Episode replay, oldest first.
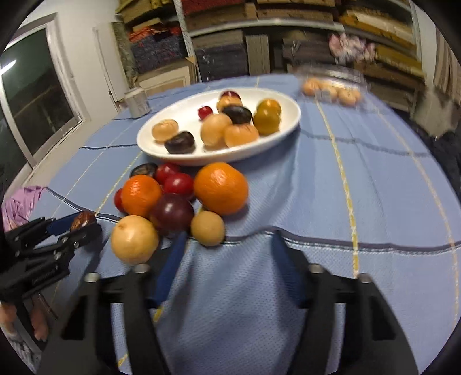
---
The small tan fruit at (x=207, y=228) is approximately 2.9 cm in width.
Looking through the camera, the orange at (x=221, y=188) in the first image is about 13.7 cm away.
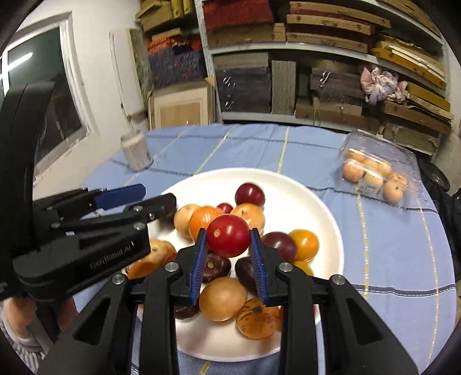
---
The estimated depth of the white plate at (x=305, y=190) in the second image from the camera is 22.8 cm.
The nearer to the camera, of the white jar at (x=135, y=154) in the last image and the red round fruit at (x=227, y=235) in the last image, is the red round fruit.
